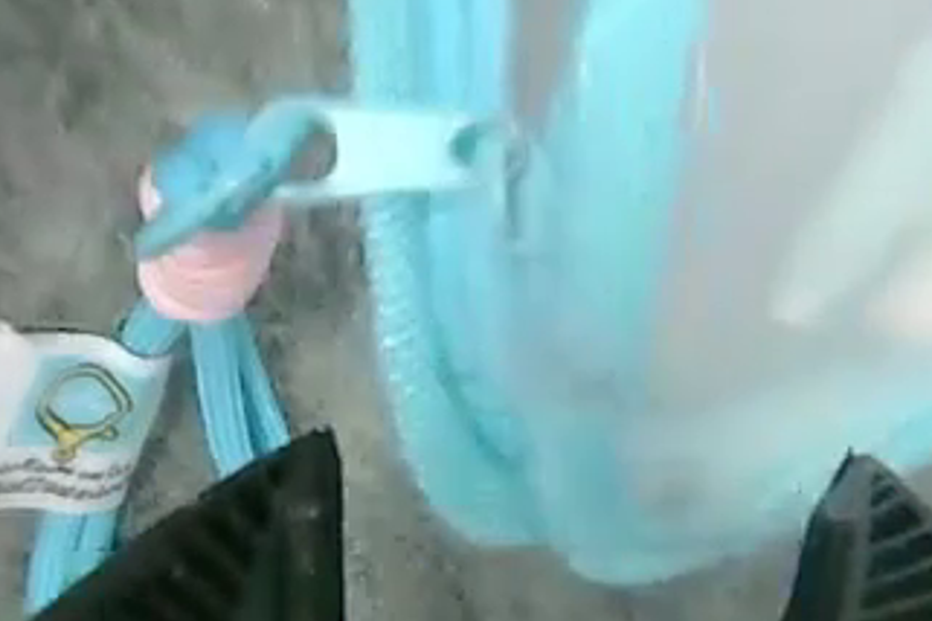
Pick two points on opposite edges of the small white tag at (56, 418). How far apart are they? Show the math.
True size ≈ 2.6 cm
Edges: (28, 508), (83, 334)
Size in the image = √((83 − 28)² + (508 − 334)²) = 182 px
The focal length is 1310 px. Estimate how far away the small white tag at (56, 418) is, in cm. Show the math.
Distance = focal length × true size ÷ size in the image = 1310 × 2.6 ÷ 182 = 18.7 cm
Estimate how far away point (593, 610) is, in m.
0.22
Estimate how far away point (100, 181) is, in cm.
18.7
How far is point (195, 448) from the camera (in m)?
0.19
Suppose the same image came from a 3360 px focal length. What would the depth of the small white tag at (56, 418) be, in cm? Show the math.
Distance = focal length × true size ÷ size in the image = 3360 × 2.6 ÷ 182 = 48.0 cm
